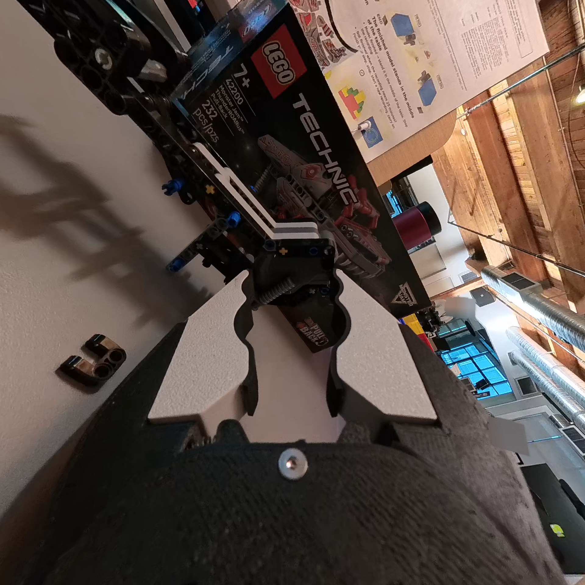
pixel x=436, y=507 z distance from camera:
0.044 m.
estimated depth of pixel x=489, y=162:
4.330 m.
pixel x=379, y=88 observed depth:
0.304 m.
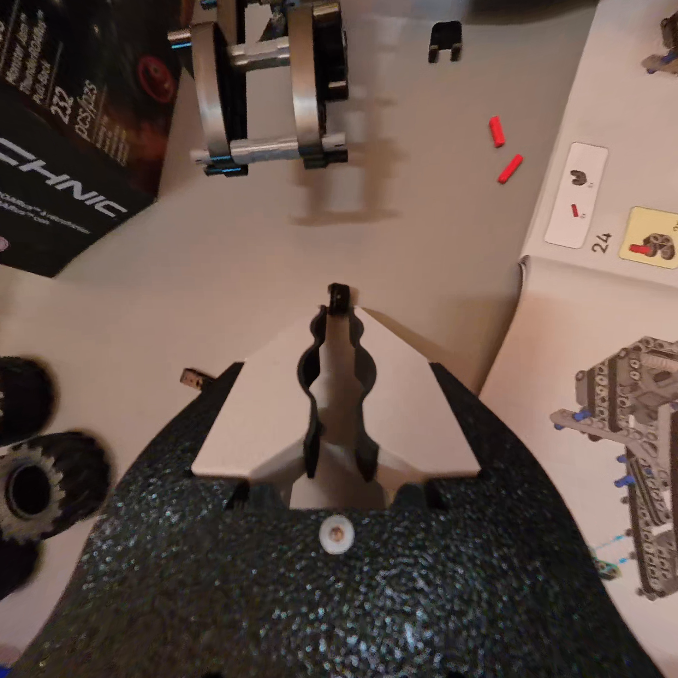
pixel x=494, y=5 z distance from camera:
0.158 m.
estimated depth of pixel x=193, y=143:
0.182 m.
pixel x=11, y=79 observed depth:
0.110 m.
